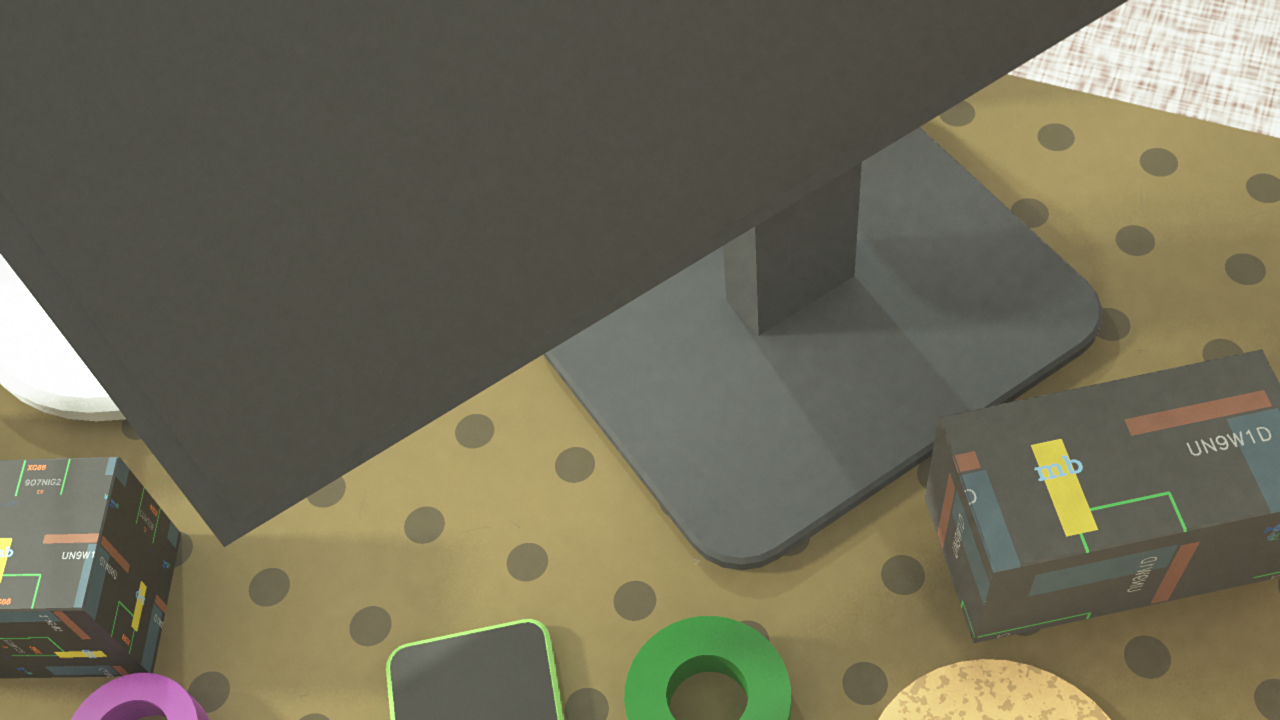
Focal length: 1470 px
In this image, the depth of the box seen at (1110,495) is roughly 0.54 m.
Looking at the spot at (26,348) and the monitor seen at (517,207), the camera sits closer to the monitor seen at (517,207).
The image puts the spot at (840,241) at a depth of 0.65 m.
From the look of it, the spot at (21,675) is 0.61 m from the camera.
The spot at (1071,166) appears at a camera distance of 0.71 m.
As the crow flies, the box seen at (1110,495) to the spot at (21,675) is 0.45 m.
